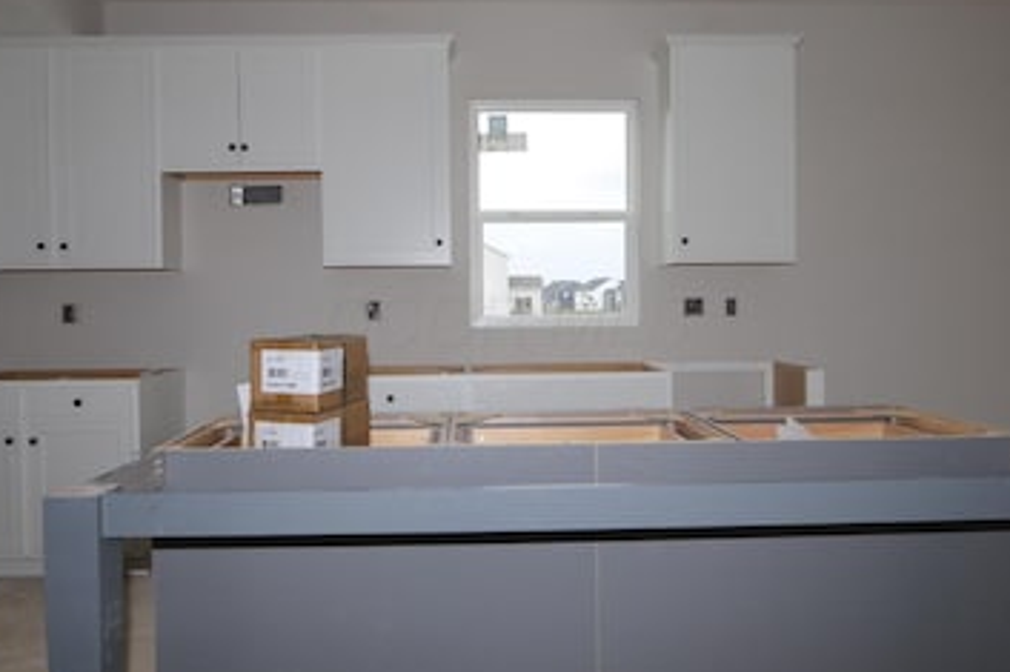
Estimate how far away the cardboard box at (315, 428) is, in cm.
161.8
